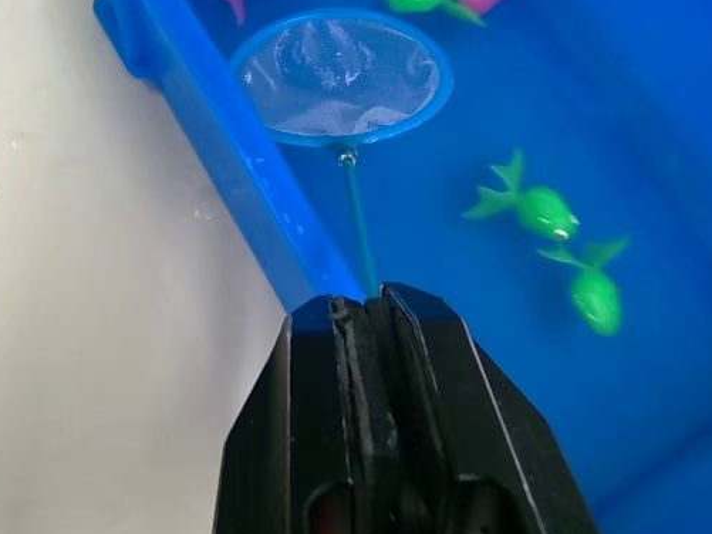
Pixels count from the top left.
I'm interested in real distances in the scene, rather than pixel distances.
How far do you reckon point x=391, y=131 is from point x=462, y=222? 4.4 centimetres
How far off is point x=437, y=97 from point x=172, y=215? 10.3 centimetres
How far is point x=98, y=388 from me, looking through this camera? 17.8 centimetres
Kindly provide the distance between point x=206, y=244 and point x=98, y=388. 6.2 centimetres
How far does the camera sit from point x=80, y=335? 18.3 centimetres
Depth reading at point x=437, y=97? 19.1 centimetres
